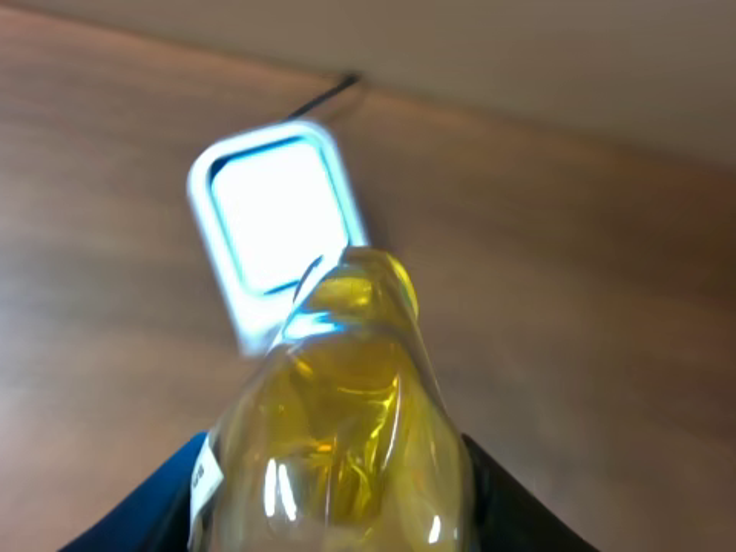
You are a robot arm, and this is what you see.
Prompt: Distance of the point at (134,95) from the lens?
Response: around 36.3 centimeters

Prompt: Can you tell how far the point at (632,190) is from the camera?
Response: around 47.1 centimeters

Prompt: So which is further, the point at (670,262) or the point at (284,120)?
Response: the point at (670,262)

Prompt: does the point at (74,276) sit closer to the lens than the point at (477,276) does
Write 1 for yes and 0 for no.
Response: 1

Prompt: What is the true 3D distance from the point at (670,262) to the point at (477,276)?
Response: around 19.2 centimeters

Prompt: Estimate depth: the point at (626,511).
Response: around 38.3 centimeters

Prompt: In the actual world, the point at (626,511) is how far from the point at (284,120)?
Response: around 39.6 centimeters

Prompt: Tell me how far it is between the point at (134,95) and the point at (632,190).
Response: around 43.6 centimeters

